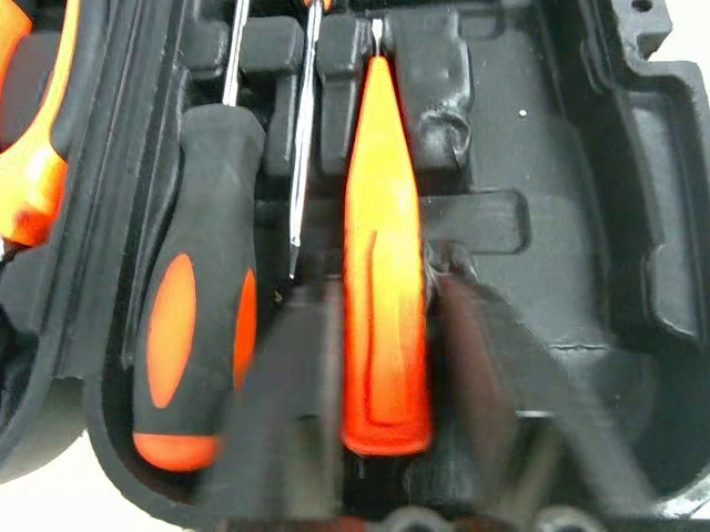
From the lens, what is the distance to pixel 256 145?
0.385 ft

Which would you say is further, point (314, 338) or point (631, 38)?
point (631, 38)

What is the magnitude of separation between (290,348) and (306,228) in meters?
0.056

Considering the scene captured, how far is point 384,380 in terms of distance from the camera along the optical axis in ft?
0.292

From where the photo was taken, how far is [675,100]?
104mm

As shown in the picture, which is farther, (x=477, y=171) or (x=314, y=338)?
(x=477, y=171)

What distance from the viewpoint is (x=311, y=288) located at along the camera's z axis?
0.302 feet

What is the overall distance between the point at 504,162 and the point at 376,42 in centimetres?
5.0

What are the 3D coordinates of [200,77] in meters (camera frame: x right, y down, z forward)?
(-0.045, -0.056, 0.127)

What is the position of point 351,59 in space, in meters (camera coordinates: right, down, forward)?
(-0.001, -0.058, 0.121)

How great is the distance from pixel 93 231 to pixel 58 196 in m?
0.023

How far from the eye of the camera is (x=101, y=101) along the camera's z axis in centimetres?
11.9

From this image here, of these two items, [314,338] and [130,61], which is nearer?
[314,338]

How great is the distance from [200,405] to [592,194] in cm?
11.2

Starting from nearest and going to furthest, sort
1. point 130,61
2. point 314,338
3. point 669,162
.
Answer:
point 314,338, point 669,162, point 130,61

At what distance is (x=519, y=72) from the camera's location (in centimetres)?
13.4

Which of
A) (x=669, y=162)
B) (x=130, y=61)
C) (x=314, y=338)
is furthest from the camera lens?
(x=130, y=61)

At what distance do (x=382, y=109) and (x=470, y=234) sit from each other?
4.1cm

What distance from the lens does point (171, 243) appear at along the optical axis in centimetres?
10.2

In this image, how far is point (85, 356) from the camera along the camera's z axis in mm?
98

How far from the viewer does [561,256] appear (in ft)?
0.380

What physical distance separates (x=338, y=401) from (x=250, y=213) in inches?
2.36

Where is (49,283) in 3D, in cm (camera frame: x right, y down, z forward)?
(-7.3, 0.3, 10.4)
